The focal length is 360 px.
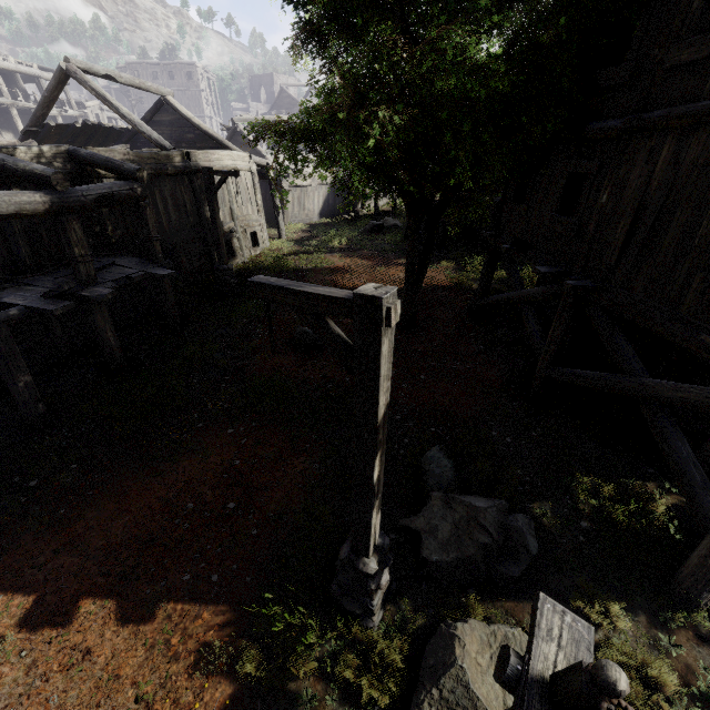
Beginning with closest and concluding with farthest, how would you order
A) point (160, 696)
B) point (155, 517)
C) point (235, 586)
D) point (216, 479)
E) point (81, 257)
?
point (160, 696), point (235, 586), point (155, 517), point (216, 479), point (81, 257)

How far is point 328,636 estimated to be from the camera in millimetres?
4691

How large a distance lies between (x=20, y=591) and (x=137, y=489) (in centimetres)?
202

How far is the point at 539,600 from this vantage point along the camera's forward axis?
3.37 metres

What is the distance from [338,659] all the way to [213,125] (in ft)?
205

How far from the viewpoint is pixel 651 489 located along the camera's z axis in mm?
6852

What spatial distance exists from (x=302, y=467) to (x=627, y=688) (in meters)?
5.97

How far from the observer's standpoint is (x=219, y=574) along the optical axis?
570cm

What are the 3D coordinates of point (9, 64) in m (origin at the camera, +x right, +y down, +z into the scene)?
(-24.08, -20.21, 24.73)

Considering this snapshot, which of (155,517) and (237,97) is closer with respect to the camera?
(155,517)

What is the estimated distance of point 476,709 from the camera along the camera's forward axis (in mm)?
4000

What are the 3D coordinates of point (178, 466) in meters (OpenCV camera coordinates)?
(-3.75, 2.36, 7.52)

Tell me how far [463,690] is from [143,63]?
215 ft

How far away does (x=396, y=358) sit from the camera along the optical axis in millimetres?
10953

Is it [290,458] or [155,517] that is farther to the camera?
[290,458]

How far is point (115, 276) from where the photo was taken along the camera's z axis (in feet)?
32.3

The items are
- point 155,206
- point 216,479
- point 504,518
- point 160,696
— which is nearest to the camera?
point 160,696

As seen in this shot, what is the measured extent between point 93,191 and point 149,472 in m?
7.16

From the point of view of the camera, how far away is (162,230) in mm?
13758

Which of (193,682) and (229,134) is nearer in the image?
(193,682)

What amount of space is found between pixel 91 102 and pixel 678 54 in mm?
45666

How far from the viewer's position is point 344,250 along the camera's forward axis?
20688mm

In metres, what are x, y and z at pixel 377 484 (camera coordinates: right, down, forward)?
(0.26, 1.47, 4.05)
